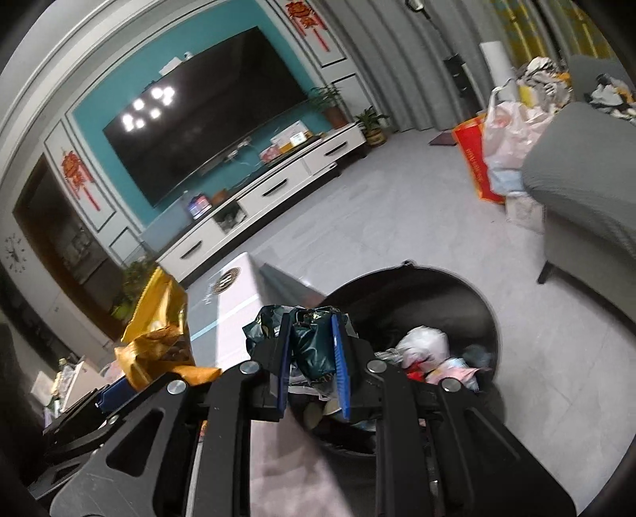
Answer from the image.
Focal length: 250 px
Depth estimate for the scrunched dark green plastic wrapper @ (308, 342), please.
[A] 0.11 m
[B] 0.03 m
[C] 0.06 m
A
Tell me the distance from the viewpoint to point (375, 60).
[A] 6.43 m
[B] 0.89 m
[C] 3.33 m
[D] 1.73 m
D
What's nearer the camera in this picture, point (309, 136) or point (435, 73)?
[A] point (435, 73)
[B] point (309, 136)
A
How far from the camera would you say point (206, 193) is?
[A] 0.47 m
[B] 0.96 m
[C] 1.95 m
[D] 0.23 m
C
In terms of distance to the camera, which is greater: point (503, 257) or point (437, 86)?
[A] point (437, 86)
[B] point (503, 257)
A
Depth to point (443, 208), please.
[A] 5.48 m
[B] 1.01 m
[C] 3.11 m
[D] 1.77 m
B
dist the scrunched dark green plastic wrapper @ (308, 342) to point (435, 73)?
[A] 3.61 m
[B] 2.17 m
B
